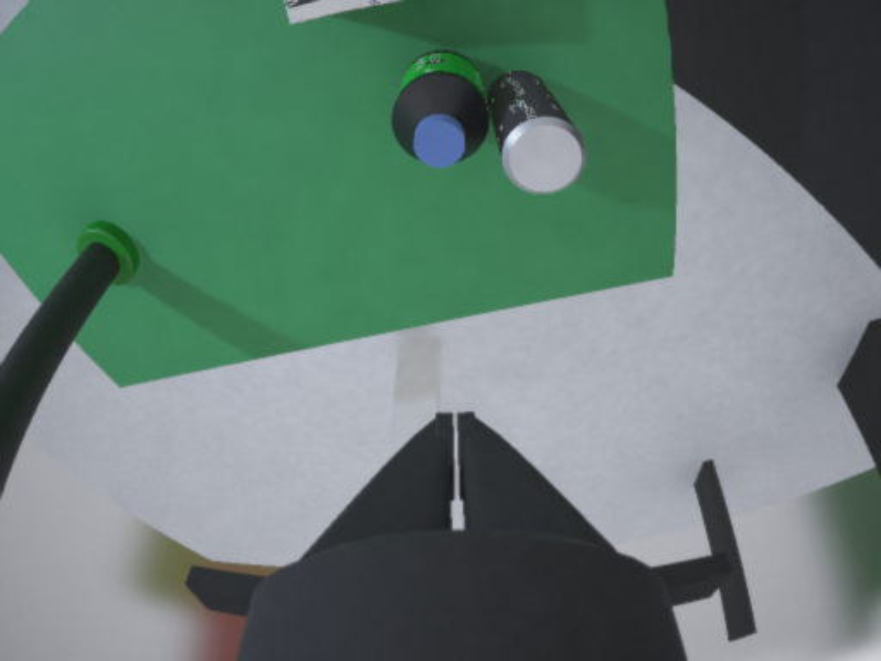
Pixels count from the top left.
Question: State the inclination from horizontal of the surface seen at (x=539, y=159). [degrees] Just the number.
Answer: 0

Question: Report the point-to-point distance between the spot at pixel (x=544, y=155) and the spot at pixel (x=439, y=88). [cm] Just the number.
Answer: 7.7

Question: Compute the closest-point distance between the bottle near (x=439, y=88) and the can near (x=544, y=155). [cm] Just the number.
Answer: 0.6

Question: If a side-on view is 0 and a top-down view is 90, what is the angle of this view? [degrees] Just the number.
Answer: 45

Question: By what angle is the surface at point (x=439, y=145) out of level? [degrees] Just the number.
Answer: 0

